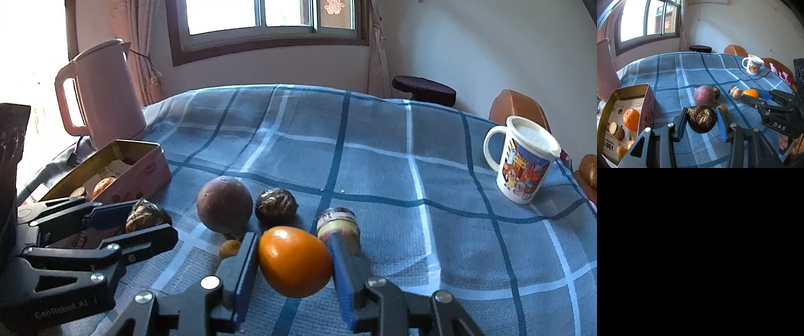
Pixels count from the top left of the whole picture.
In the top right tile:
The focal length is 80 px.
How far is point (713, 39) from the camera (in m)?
2.087
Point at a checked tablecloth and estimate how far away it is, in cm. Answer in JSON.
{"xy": [687, 72], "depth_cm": 29.9}
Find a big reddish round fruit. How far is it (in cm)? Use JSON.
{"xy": [704, 95], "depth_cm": 15.7}
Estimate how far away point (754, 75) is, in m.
0.373
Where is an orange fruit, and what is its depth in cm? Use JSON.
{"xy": [751, 93], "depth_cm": 13.5}
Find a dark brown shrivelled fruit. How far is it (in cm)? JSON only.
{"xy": [702, 118], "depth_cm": 9.7}
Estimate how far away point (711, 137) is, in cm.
12.7
